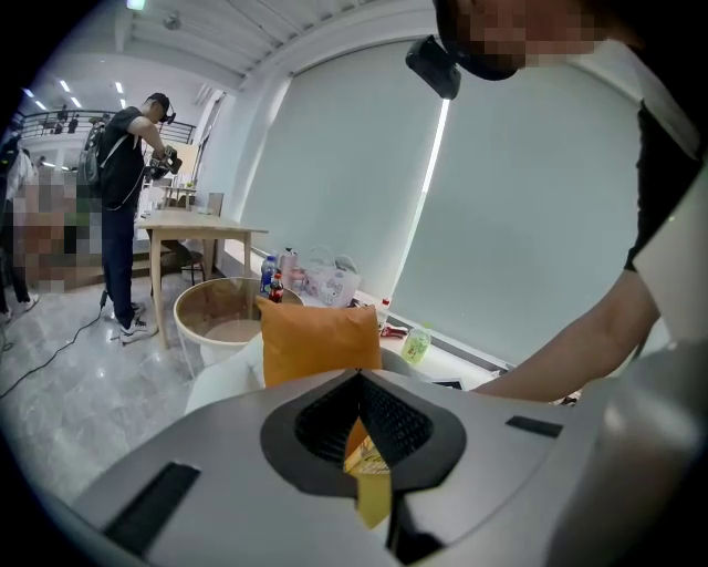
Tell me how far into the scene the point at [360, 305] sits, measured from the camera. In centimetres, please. About 99.1 cm.
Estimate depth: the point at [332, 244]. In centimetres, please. About 106.1 cm.
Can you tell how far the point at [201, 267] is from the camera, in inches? About 43.1 in.
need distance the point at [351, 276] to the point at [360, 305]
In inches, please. About 7.3 in.
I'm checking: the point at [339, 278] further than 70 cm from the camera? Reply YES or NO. YES.
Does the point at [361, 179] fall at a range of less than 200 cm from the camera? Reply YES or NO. YES.
